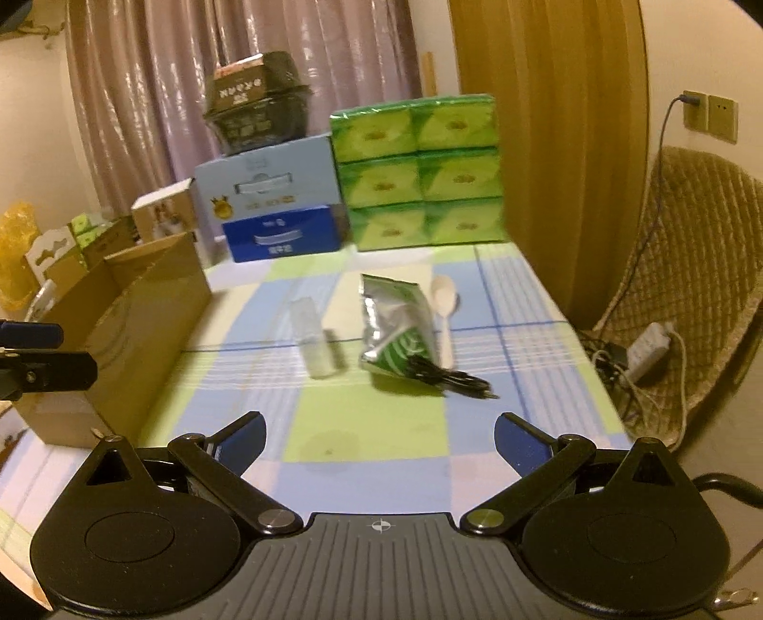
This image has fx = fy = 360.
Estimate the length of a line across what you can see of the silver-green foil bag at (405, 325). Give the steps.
Real size ≈ 7.8 cm
Endpoints: (364, 325), (432, 325)
Size in the image = 432 - 364 = 68 px
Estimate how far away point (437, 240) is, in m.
0.592
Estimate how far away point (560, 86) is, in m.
0.568
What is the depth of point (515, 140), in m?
0.662
